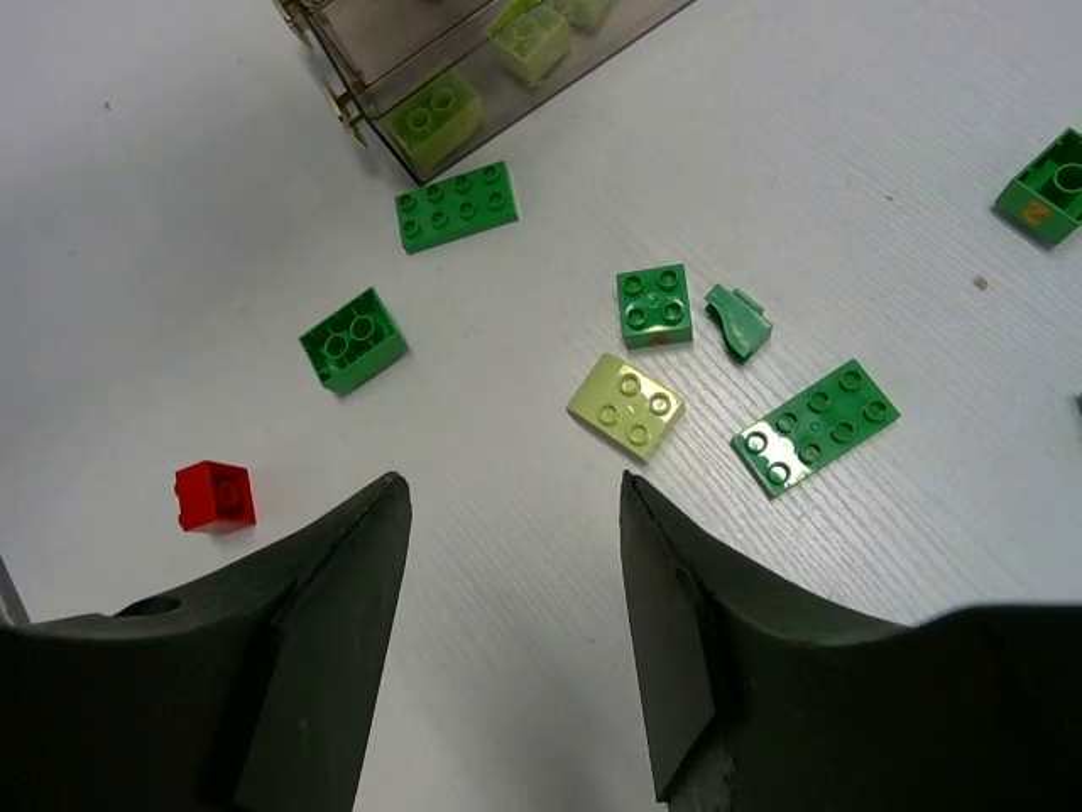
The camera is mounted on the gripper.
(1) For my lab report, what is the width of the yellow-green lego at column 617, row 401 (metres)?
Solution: 0.032
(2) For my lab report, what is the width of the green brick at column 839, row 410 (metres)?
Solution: 0.031
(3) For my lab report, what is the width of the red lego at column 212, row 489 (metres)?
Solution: 0.034
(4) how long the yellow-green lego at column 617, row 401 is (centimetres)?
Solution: 4.5
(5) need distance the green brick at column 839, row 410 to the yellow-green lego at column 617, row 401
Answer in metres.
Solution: 0.095
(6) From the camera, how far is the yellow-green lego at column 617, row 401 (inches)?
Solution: 11.7
